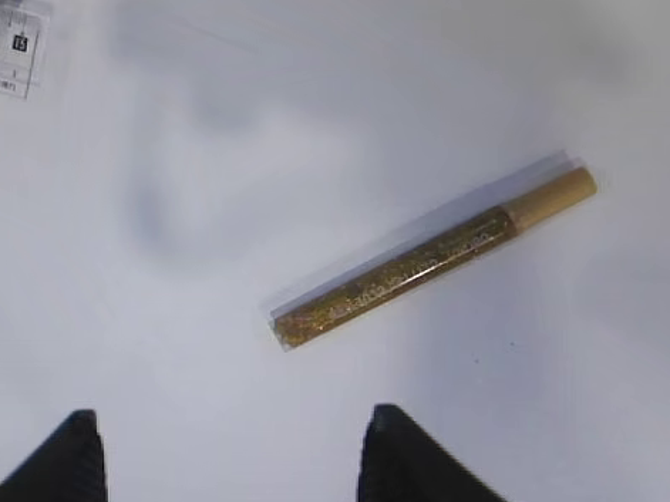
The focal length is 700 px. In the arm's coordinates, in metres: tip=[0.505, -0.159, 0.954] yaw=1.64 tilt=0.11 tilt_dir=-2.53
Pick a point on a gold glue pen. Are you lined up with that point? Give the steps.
Gold glue pen: pixel (431, 258)
Going straight down, the gripper lands at: (244, 210)
Error right in the picture ≈ 0.072 m
Error up in the picture ≈ -0.015 m
Picture right, in the arm's axes = (cos(yaw), sin(yaw)) = (cos(1.64), sin(1.64)) = (-0.069, 0.998)
Picture up, in the arm's axes = (-sin(yaw), cos(yaw)) = (-0.998, -0.069)
Move = error right · picture right + error up · picture up = 0.072 · (-0.069, 0.998) + (-0.015) · (-0.998, -0.069) = (0.010, 0.073) m
Target = tip + move = (0.505, -0.159) + (0.010, 0.073) = (0.515, -0.086) m
Distance to move = √(0.010² + 0.073²) = 0.074 m
Lined up (within 0.02 m)? 0.074 ≥ 0.02, so no
